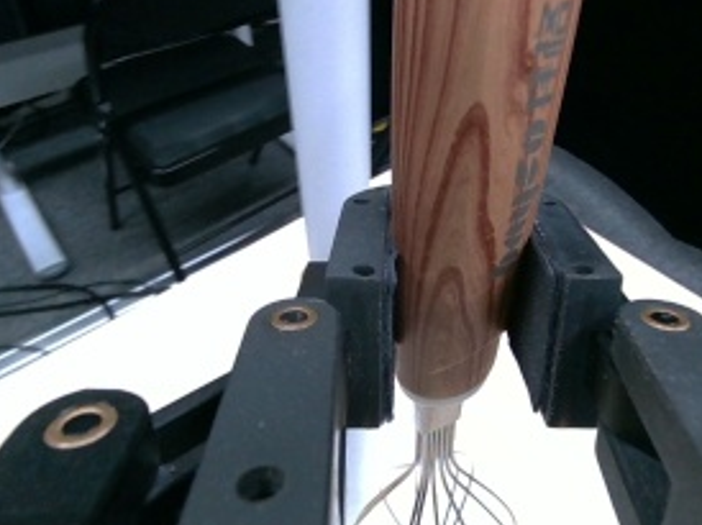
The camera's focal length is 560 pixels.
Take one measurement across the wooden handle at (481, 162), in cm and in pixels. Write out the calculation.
Physical size: about 2.3 cm
Edge pixels: (392, 159), (545, 165)
Size in pixels = sqrt((545 - 392)^2 + (165 - 159)^2) = 153 px
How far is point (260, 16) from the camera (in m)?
1.102
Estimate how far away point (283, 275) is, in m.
0.535
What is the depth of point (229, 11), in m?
1.016
